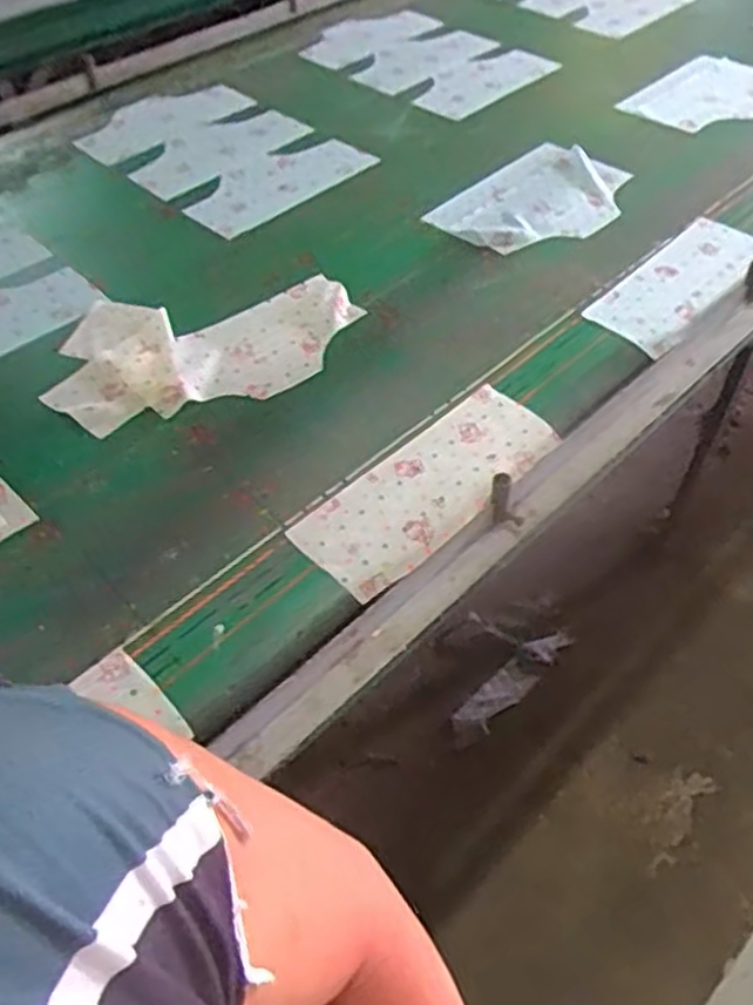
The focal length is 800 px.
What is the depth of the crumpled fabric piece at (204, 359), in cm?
104.2
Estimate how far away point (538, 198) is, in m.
1.254
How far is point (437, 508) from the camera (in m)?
0.858
